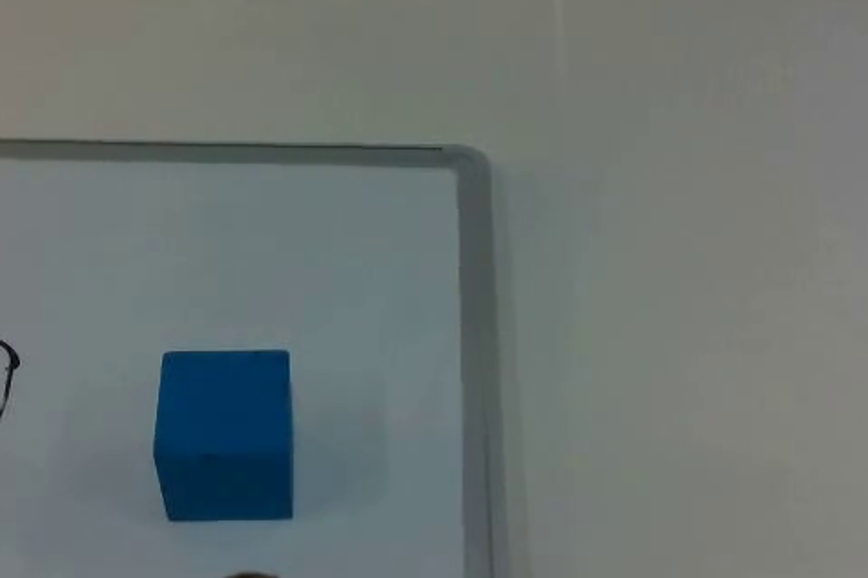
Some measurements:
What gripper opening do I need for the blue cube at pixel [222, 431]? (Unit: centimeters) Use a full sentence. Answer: For the blue cube at pixel [222, 431], the width is 4.9 centimeters.
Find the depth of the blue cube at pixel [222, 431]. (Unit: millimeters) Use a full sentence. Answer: The blue cube at pixel [222, 431] has a depth from the camera of 395 millimeters.
